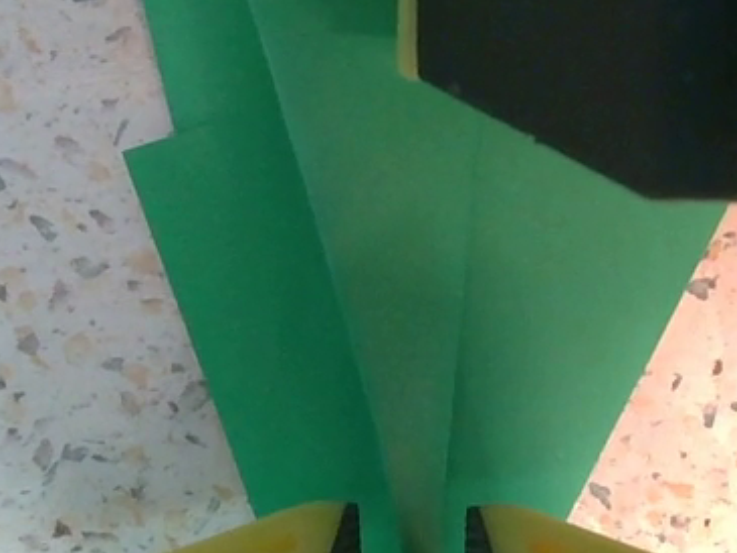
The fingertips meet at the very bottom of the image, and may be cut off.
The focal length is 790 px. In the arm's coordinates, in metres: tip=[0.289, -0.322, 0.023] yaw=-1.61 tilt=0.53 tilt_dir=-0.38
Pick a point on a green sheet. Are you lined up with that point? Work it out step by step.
Green sheet: at (429, 305)
Going straight down, the gripper lands at: (400, 511)
Error right in the picture ≈ 0.003 m
Error up in the picture ≈ 0.027 m
Picture right, in the arm's axes = (cos(yaw), sin(yaw)) = (cos(-1.61), sin(-1.61)) = (-0.039, -0.999)
Picture up, in the arm's axes = (-sin(yaw), cos(yaw)) = (0.999, -0.039)
Move = error right × picture right + error up × picture up = 0.003 × (-0.039, -0.999) + 0.027 × (0.999, -0.039) = (0.027, -0.004) m
Target = tip + move = (0.289, -0.322) + (0.027, -0.004) = (0.316, -0.326) m
Distance to move = √(0.027² + (-0.004)²) = 0.027 m
Lined up (within 0.02 m)? 0.027 ≥ 0.02, so no
